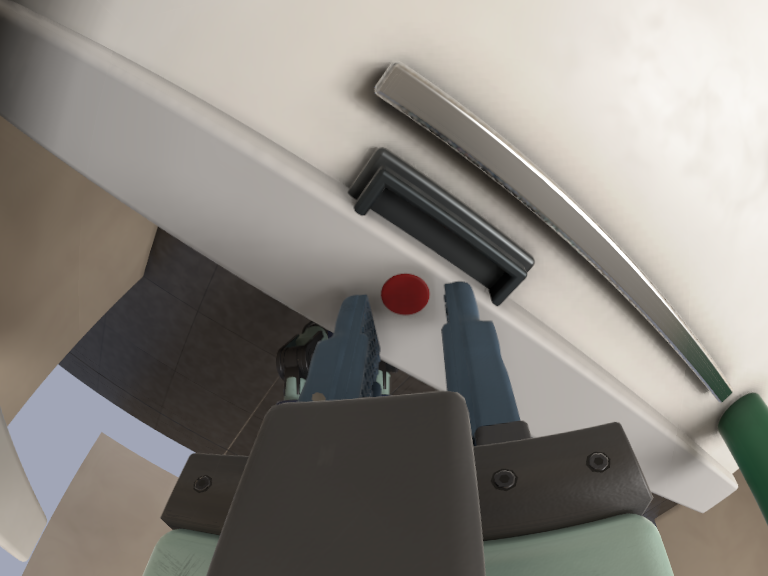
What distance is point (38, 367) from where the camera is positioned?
2.338 feet

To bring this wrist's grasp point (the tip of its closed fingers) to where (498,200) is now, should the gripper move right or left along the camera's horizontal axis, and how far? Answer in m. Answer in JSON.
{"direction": "right", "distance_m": 0.040}

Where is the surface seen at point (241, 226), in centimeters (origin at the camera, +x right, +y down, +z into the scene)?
(-6.1, -2.6, 15.8)

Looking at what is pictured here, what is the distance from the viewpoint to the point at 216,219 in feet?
0.514

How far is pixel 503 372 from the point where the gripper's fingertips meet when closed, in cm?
6.4

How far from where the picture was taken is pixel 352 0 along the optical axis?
4.94 inches

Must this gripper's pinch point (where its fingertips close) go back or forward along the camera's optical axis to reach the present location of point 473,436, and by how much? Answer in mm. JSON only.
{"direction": "back", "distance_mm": 74}

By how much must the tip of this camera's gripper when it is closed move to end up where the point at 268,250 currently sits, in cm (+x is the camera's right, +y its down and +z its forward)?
(-6.1, -2.8, 0.6)

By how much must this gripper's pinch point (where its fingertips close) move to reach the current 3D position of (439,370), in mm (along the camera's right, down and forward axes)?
(17, 30, 35)

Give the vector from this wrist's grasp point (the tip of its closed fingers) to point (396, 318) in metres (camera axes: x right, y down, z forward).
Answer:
(-0.005, 0.002, 0.020)

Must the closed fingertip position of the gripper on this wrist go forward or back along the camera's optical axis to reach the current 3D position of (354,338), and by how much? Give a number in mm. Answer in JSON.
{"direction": "back", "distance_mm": 30}

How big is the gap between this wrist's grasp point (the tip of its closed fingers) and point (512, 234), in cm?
6.4

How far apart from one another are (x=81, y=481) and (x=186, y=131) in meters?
2.537

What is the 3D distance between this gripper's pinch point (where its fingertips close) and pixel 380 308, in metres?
0.022

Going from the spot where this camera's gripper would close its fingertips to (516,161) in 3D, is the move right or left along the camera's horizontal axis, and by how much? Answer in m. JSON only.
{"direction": "right", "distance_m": 0.041}

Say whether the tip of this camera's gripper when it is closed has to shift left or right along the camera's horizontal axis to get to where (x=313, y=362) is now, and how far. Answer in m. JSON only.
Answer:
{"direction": "left", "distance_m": 0.033}

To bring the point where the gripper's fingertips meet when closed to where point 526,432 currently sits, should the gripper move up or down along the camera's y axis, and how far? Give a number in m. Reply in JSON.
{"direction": "down", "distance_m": 0.020}

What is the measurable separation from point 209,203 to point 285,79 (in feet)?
0.203

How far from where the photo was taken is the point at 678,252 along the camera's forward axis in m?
0.170

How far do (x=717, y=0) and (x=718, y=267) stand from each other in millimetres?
151
